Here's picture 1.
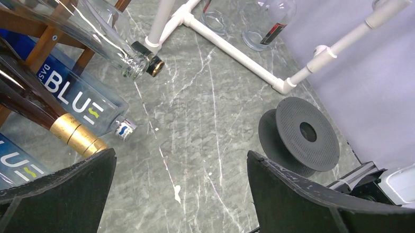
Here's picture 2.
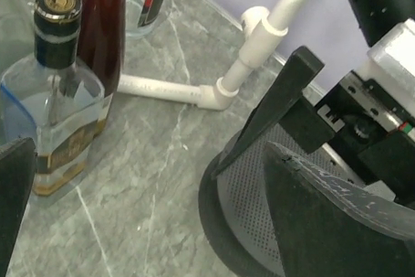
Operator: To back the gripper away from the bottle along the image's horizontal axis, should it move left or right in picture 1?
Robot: Right
